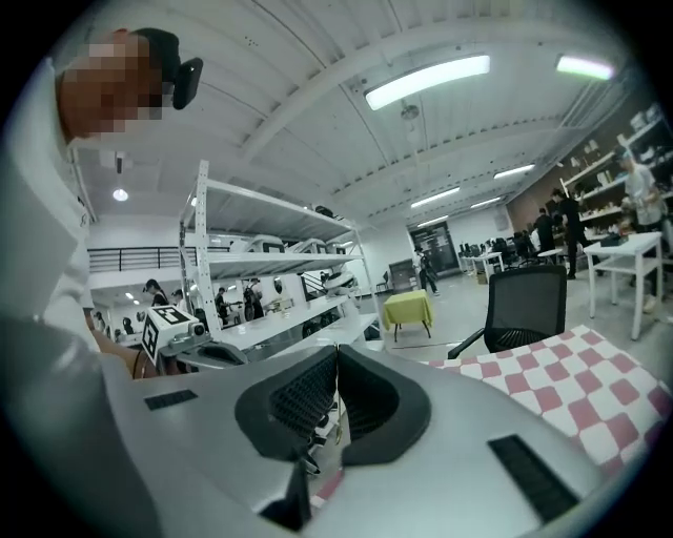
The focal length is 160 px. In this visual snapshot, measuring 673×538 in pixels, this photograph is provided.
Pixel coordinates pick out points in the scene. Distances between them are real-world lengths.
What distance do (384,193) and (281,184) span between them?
99.48 inches

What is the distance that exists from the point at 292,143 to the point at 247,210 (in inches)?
49.45

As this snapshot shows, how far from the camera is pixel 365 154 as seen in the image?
7.038 ft

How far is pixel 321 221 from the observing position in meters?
1.686

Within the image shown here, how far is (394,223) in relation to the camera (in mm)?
5090

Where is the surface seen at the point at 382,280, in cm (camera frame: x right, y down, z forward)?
(156.7, 40.4, 540.1)

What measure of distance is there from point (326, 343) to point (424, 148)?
3241 millimetres

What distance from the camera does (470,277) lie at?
15.856ft

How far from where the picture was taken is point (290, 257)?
3.498 feet

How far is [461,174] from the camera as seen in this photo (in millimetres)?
3049

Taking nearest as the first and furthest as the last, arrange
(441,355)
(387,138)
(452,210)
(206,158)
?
1. (206,158)
2. (441,355)
3. (387,138)
4. (452,210)

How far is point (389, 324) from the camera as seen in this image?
7.675 feet

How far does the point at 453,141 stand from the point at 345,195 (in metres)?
2.224

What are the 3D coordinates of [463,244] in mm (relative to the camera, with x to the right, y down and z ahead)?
(4476, -860, 4759)

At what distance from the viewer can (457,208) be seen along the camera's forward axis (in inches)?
182.09

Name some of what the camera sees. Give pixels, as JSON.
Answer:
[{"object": "handle", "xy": [338, 405]}]

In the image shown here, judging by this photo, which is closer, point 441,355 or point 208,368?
point 208,368

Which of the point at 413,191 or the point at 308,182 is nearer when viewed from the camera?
the point at 308,182
